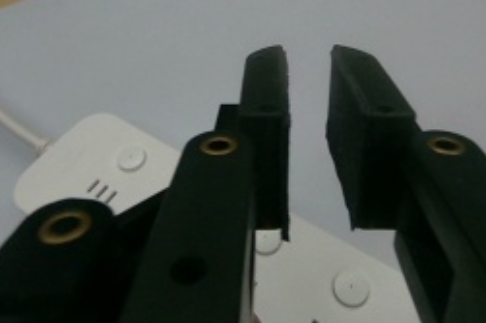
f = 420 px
is the round button at pixel x=353, y=287 thinner than 30 millimeters across
Yes or no? yes
Depth to the round button at pixel x=353, y=287, please. (in mm) 174 millimeters
